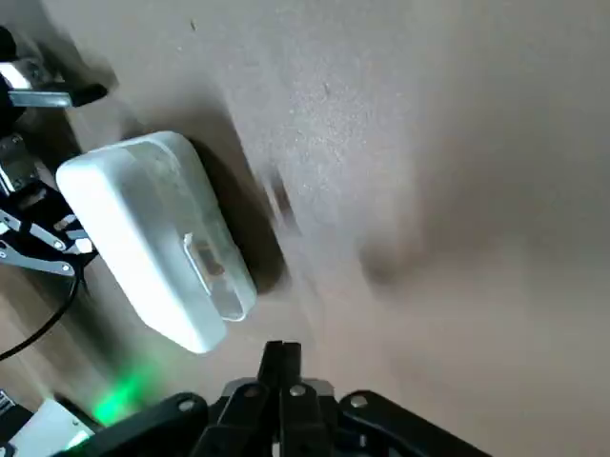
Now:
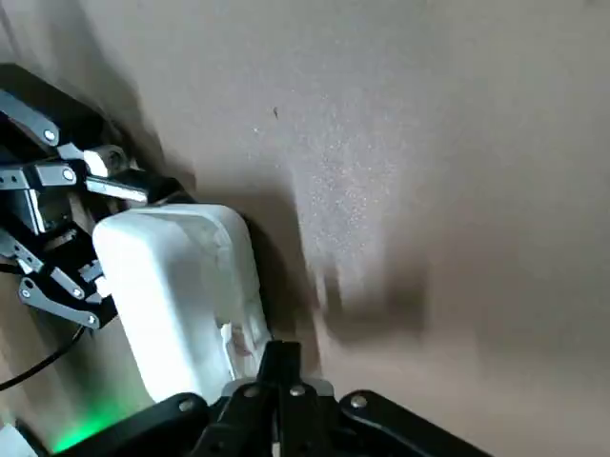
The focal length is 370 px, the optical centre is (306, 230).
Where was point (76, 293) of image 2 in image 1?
[58, 246]
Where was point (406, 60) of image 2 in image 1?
out of view
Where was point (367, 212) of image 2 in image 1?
[292, 107]
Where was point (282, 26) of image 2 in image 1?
out of view
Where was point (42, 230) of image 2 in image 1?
[12, 190]
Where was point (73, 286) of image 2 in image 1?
[53, 239]
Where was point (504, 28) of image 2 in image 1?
out of view
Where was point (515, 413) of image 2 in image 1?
[451, 268]
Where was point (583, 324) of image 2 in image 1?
[488, 168]
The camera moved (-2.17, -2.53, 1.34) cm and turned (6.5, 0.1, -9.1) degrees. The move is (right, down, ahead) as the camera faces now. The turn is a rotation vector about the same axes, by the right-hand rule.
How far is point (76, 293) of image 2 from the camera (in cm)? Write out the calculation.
Match in image 1: (58, 246)
Lens distortion: small
With the camera's turn undone = (58, 246) rotated by (-6.5, -0.1, 9.1) degrees = (53, 248)
Parallax in y = 248 - 293 = -45 px
Pixels from centre = 248 - 230 = 18 px
Depth = (focal length · move down - pixels from centre · move ahead) / parallax = (370 · (-2.53) - 18 · 1.34) / (-45) = (-936.1 - 24.12) / (-45) = -960.22 / (-45) = 21.3 cm
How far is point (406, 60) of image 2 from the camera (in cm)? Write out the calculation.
Match in image 1: out of view, so can't triangulate
Depth by eye ≈ 11.0 cm
